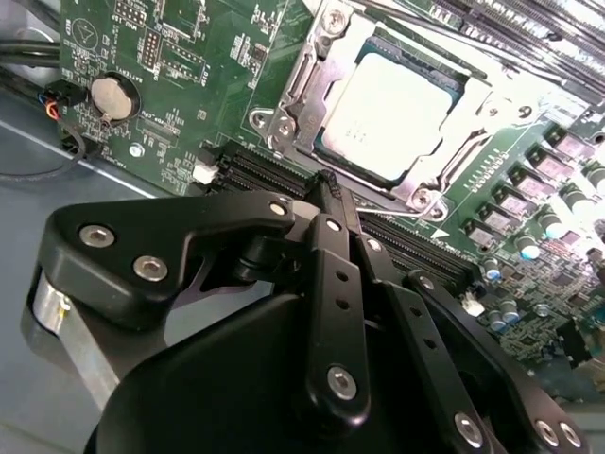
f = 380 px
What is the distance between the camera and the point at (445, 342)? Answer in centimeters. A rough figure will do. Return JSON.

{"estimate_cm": 11}

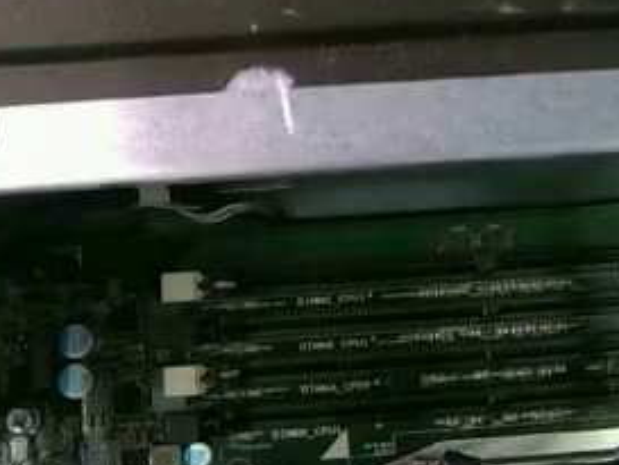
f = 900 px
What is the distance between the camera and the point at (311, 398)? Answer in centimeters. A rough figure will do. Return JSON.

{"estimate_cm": 22}

